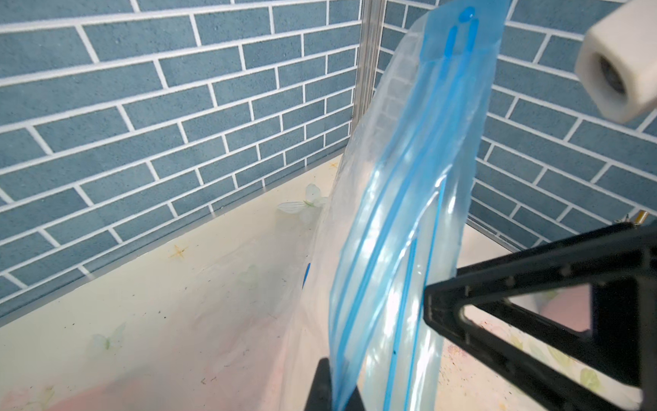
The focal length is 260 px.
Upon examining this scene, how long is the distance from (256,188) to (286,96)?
19.0cm

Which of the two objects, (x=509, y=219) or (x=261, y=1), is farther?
(x=509, y=219)

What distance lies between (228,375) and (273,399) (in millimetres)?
64

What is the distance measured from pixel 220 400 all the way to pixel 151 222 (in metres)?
0.30

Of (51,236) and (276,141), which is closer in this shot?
(51,236)

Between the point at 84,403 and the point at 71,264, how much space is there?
0.658 feet

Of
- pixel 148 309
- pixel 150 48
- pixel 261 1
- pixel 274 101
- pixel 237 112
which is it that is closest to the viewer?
pixel 150 48

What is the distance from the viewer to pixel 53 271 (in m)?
0.38

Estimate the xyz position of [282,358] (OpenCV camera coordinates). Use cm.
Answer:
(-6.0, 18.7, 32.8)

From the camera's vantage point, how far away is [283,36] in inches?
17.67

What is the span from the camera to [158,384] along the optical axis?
0.30 meters

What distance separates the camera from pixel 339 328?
0.08 metres

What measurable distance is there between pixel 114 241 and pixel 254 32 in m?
0.39

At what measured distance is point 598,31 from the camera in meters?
0.08

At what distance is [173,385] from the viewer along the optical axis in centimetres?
30.4

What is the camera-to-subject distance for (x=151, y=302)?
1.226 feet

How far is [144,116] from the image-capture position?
1.199 feet

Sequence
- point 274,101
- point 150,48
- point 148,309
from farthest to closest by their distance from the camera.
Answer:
point 274,101, point 148,309, point 150,48

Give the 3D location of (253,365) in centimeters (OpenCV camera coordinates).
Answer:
(-9.6, 19.1, 32.2)

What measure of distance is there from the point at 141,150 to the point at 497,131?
0.58 m

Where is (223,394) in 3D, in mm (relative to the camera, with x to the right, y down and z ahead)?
(-125, 211, 298)

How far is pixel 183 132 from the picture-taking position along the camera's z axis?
0.41 m

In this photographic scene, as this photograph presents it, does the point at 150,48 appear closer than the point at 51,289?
Yes
